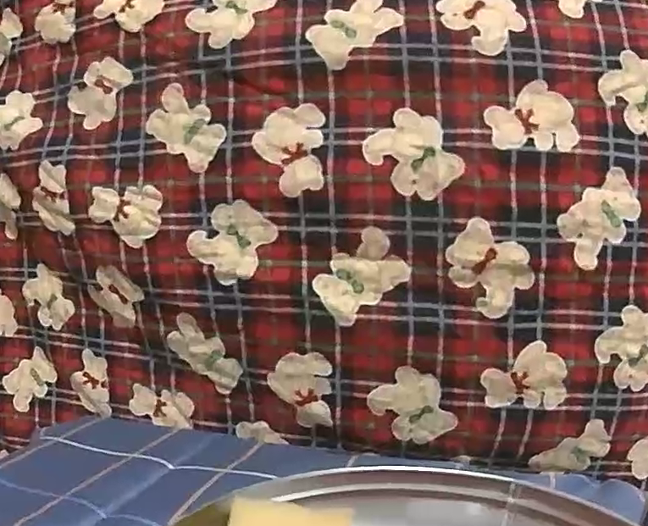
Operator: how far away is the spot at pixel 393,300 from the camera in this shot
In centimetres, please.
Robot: 41.4 cm
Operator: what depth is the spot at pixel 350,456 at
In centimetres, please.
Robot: 42.5 cm
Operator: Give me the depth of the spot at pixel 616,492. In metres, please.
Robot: 0.374 m
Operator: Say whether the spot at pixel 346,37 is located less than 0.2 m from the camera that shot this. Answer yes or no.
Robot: no
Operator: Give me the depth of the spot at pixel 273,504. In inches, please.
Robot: 8.2 in
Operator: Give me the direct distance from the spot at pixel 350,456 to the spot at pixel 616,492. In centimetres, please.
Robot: 24.9 cm
